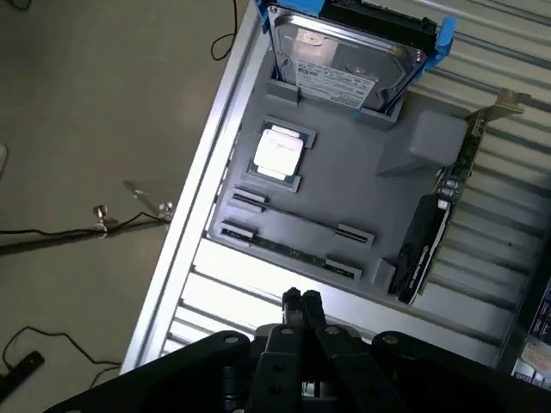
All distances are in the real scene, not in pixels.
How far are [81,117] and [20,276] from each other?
25.80 inches

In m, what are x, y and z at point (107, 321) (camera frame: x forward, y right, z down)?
(1.260, -0.628, 0.416)

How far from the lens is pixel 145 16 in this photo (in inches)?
48.23

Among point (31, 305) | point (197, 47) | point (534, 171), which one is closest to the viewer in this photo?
point (534, 171)

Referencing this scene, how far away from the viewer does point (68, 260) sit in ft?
4.157

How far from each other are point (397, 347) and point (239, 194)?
0.244 m

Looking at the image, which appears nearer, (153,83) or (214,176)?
(214,176)

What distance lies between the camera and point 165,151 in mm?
1219

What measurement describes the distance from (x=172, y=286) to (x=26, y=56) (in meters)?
1.405

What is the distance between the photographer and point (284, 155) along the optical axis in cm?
33.0

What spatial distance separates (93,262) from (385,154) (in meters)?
1.250

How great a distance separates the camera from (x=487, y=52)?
336 millimetres

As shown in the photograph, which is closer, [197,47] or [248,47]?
[248,47]

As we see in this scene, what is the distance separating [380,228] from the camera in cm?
33.4

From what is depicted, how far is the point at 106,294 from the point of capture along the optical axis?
4.129ft

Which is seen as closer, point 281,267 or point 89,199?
point 281,267

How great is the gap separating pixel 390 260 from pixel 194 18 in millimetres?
1214

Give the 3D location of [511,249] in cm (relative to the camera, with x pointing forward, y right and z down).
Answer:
(33.6, 23.8, 3.9)

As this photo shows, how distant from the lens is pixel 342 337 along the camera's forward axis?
0.109 meters

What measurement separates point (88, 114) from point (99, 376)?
98.4 centimetres

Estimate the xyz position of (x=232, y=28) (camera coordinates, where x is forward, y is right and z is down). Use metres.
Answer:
(1.192, -0.152, -0.644)

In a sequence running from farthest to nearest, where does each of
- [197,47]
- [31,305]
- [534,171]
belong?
1. [31,305]
2. [197,47]
3. [534,171]

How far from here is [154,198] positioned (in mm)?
1219
